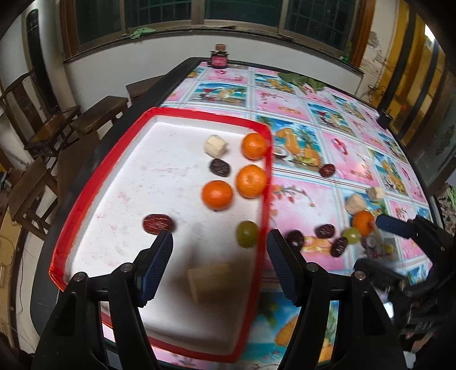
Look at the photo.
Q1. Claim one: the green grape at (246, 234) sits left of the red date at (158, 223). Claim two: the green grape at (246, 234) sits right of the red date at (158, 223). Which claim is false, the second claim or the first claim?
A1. The first claim.

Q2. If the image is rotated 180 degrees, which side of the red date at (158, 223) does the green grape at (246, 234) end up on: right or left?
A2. Left.

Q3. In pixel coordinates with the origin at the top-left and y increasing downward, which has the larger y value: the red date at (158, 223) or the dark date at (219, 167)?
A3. The red date.

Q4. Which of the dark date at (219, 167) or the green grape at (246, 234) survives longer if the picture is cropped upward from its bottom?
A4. The dark date.

